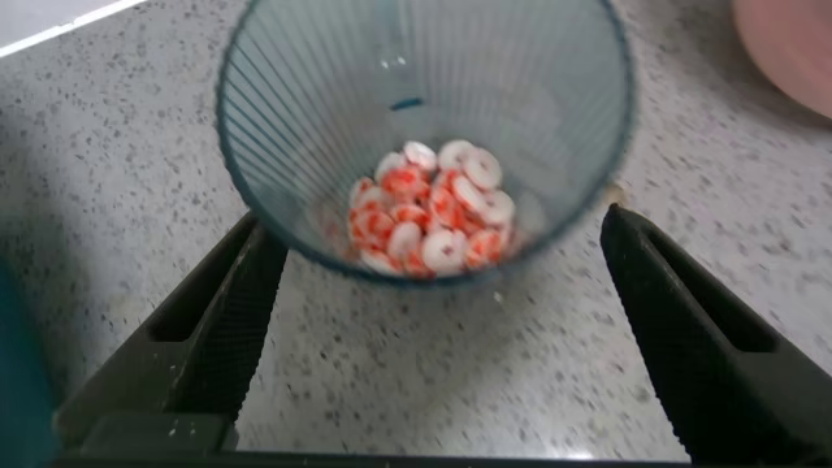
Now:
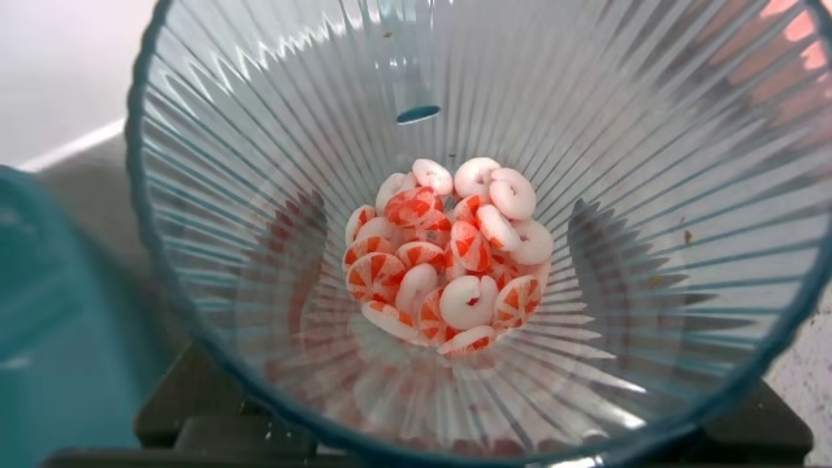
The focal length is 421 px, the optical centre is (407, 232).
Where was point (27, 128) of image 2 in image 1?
out of view
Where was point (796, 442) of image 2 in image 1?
on the gripper
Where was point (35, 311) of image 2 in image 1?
out of view
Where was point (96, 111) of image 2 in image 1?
out of view
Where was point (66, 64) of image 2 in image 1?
out of view
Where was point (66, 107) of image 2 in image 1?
out of view
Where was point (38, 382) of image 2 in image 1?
out of view
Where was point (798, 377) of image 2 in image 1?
hidden
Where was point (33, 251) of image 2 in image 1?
out of view
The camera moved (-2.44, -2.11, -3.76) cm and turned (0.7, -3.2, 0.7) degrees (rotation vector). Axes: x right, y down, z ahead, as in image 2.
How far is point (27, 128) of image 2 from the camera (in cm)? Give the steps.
Same point in image 1: out of view, so can't triangulate
Estimated depth ≈ 26.2 cm
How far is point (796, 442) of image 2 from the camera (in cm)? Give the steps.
Same point in image 1: it moves with the camera, so can't triangulate
Estimated depth ≈ 6.2 cm
